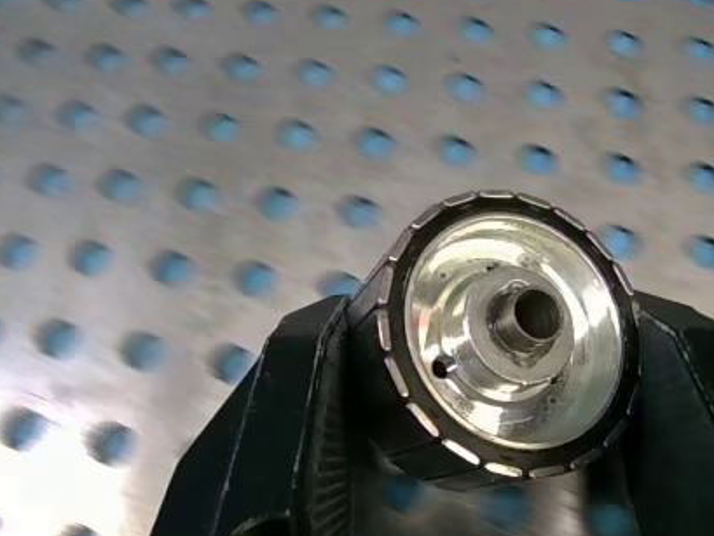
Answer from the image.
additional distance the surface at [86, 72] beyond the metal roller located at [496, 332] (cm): 6.0
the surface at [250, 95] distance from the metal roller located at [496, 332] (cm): 7.9
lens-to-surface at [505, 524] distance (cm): 10.1
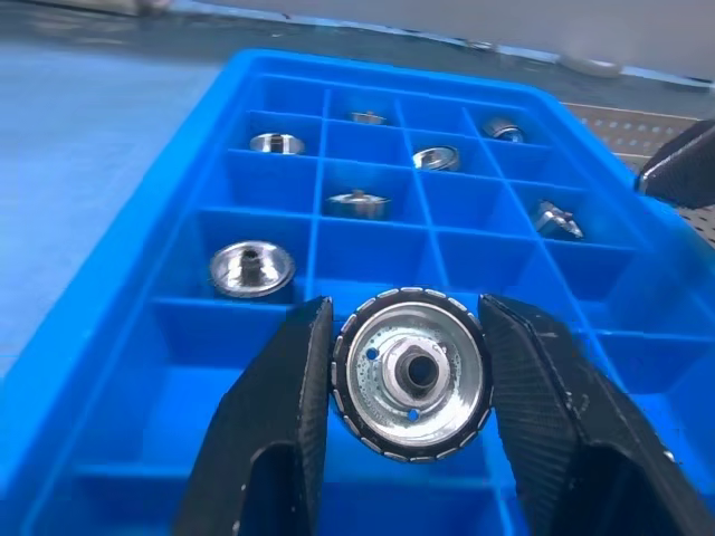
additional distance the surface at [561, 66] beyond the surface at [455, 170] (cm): 35.5
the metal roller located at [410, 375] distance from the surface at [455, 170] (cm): 19.8
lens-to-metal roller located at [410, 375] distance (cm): 9.5
